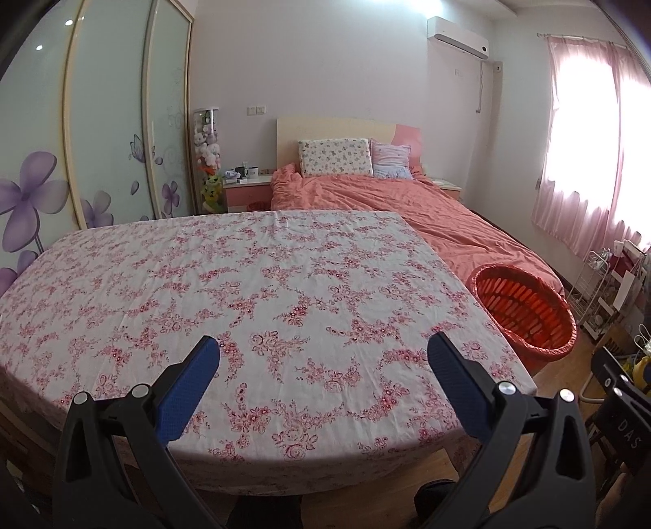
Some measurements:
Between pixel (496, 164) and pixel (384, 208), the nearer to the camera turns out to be pixel (384, 208).
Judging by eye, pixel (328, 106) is 2.08m from the camera.
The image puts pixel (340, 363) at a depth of 0.26m.
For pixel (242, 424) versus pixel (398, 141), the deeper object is pixel (398, 141).
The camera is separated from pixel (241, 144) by 2.12m.
